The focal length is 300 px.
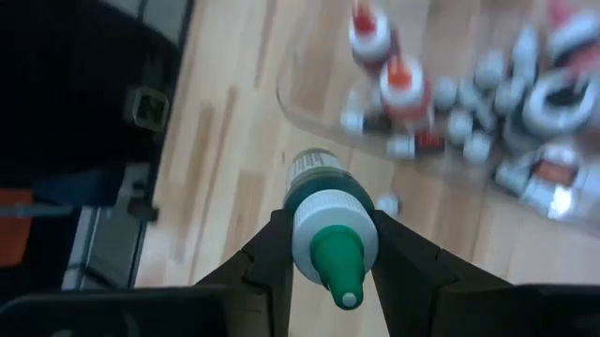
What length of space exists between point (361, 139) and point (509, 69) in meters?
0.137

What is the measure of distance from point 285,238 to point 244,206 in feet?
0.951

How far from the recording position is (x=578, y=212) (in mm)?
227

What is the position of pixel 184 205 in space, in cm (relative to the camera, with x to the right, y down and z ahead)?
(-15.8, 4.8, 41.0)

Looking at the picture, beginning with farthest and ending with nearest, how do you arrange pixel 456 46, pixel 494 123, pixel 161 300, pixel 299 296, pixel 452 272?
pixel 299 296
pixel 456 46
pixel 494 123
pixel 452 272
pixel 161 300

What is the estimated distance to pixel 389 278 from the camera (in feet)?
0.267

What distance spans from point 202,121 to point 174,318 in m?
0.397

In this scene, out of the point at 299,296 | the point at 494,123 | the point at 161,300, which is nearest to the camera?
the point at 161,300

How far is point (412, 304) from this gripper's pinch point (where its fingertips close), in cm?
4.5

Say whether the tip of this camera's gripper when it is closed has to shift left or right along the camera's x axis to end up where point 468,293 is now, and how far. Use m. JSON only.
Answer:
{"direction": "right", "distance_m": 0.017}

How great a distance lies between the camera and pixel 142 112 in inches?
16.14

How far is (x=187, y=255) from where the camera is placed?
15.76 inches

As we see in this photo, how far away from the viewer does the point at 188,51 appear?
0.433 metres

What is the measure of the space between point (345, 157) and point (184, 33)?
314mm

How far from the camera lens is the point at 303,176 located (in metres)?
0.115

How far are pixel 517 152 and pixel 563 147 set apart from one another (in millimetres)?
42

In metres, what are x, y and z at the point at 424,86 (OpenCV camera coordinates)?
(0.080, -0.054, 0.196)

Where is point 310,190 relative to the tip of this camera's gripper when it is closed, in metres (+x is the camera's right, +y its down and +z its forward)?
(-0.007, -0.011, -0.006)

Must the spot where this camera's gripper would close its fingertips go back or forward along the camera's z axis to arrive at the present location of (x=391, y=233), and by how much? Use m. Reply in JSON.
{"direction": "back", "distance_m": 0.025}

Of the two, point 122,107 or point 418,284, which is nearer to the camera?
point 418,284

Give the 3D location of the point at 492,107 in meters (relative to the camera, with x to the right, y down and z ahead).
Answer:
(0.150, -0.049, 0.235)

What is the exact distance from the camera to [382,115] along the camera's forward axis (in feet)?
0.953

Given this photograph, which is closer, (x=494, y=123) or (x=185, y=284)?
(x=494, y=123)

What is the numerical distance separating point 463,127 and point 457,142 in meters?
0.015

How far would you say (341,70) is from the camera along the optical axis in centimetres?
32.3

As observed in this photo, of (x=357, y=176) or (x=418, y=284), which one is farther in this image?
(x=357, y=176)

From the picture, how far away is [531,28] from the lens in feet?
0.822
